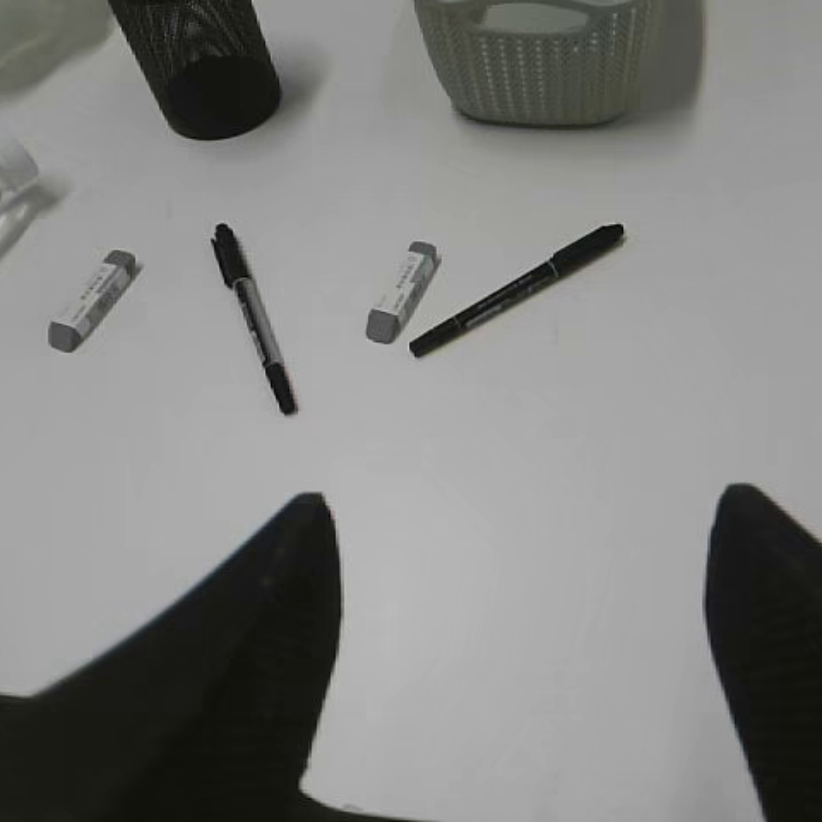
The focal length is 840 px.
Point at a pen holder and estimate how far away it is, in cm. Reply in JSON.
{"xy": [201, 52], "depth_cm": 50.2}
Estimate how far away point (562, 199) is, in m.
0.491
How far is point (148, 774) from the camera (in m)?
0.063
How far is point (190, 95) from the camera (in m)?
0.519
